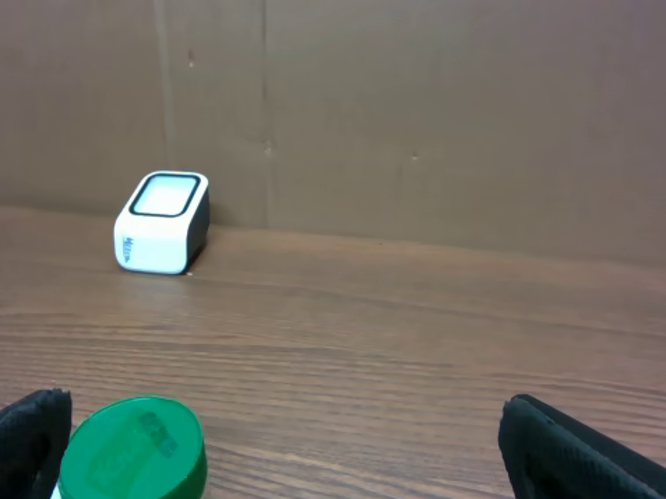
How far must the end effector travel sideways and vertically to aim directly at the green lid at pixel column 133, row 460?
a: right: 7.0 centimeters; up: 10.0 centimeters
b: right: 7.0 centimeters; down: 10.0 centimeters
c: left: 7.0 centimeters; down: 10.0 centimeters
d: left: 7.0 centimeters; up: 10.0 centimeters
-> c
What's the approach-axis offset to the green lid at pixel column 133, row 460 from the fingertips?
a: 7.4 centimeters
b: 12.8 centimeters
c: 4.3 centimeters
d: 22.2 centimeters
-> a
